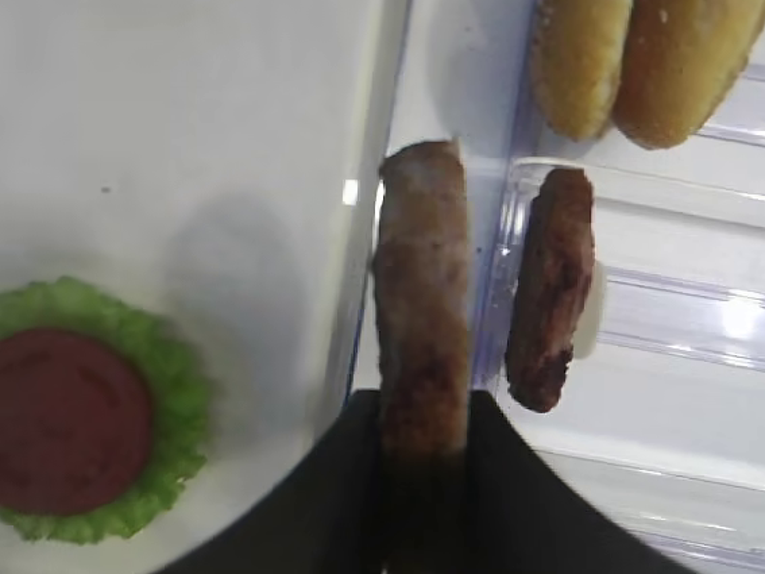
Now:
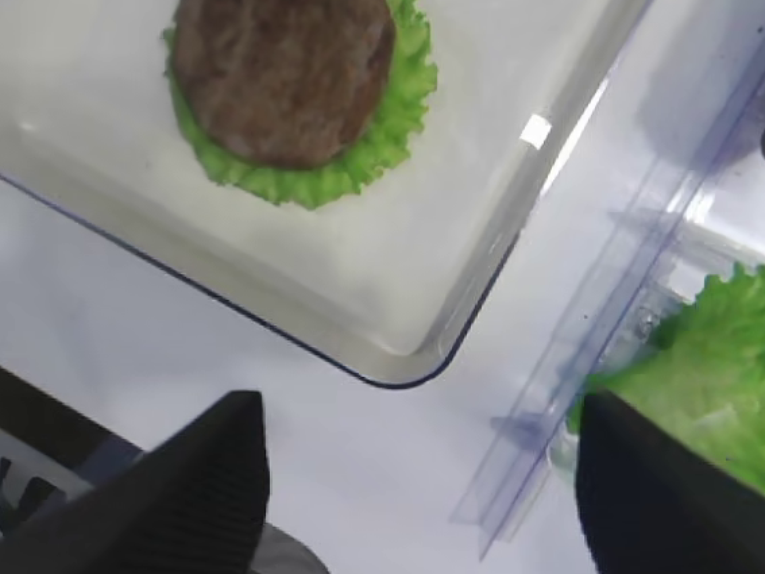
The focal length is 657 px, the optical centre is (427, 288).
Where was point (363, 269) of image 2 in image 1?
hidden
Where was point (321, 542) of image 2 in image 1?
out of view
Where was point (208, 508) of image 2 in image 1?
on the gripper
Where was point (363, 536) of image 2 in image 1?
out of view
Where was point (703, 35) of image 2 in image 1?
hidden
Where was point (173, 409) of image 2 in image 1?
out of view
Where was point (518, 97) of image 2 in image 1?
[292, 370]
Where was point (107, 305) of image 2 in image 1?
out of view
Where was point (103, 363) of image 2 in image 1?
out of view
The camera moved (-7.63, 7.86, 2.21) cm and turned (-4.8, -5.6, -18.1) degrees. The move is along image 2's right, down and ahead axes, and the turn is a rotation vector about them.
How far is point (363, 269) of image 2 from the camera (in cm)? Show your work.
In image 1: hidden, so can't triangulate
Estimated depth ~ 30.4 cm
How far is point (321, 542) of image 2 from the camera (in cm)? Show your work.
In image 1: out of view, so can't triangulate
Estimated depth ~ 31.9 cm
